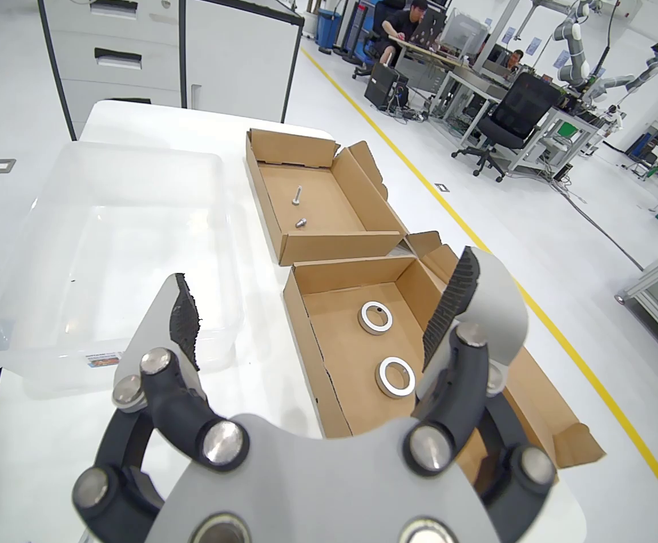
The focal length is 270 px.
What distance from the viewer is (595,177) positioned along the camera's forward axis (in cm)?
431.5

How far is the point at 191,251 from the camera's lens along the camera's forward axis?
399 millimetres

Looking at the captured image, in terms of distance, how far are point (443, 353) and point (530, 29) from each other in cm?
583.7

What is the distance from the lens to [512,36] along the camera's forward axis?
3.789 metres

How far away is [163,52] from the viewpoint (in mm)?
789

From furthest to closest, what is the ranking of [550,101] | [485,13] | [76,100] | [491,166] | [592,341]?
[485,13], [491,166], [550,101], [592,341], [76,100]

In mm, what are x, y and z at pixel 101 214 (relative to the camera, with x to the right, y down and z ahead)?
(-336, -83, 391)

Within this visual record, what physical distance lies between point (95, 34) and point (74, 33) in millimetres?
54

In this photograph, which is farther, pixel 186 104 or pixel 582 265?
pixel 582 265

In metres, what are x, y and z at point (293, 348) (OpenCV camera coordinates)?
(-0.049, 0.098, 0.353)

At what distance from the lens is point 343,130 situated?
8.796 ft

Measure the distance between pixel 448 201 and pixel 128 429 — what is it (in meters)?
2.627

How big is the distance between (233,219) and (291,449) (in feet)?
1.498

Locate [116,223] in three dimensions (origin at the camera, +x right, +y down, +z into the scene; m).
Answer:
(-0.311, -0.069, 0.389)

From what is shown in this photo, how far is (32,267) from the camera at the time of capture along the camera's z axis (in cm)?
27.2

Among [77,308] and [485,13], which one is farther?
[485,13]

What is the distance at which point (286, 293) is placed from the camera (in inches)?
14.82

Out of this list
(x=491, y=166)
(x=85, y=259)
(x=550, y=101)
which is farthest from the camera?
(x=491, y=166)

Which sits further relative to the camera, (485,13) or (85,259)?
(485,13)

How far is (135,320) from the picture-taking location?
31.6 centimetres

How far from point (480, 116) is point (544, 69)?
153.0cm

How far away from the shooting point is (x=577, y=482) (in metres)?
1.111

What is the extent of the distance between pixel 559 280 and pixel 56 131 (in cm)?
361.4
